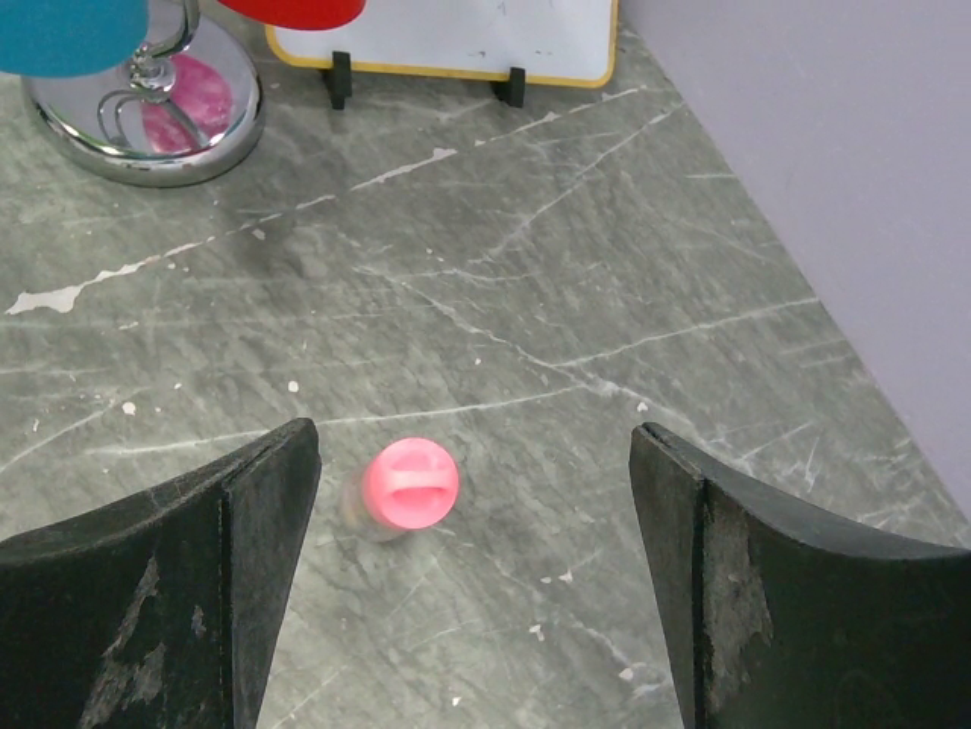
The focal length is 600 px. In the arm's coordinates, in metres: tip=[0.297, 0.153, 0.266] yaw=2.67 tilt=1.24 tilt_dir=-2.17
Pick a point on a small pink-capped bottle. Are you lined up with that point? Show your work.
Small pink-capped bottle: pixel (405, 492)
Where the gripper would land, going straight down: (391, 488)
Error right in the image ~ 0.006 m
Error up in the image ~ -0.001 m
Image right, in the arm's axes = (cos(yaw), sin(yaw)) = (cos(2.67), sin(2.67)) = (-0.891, 0.454)
Image up, in the arm's axes = (-sin(yaw), cos(yaw)) = (-0.454, -0.891)
Move = error right * image right + error up * image up = 0.006 * (-0.891, 0.454) + (-0.001) * (-0.454, -0.891) = (-0.005, 0.004) m
Target = tip + move = (0.297, 0.153) + (-0.005, 0.004) = (0.292, 0.157) m
Distance to move = sqrt((-0.005)**2 + 0.004**2) = 0.006 m
Lined up (within 0.02 m)? 0.006 < 0.02, so yes
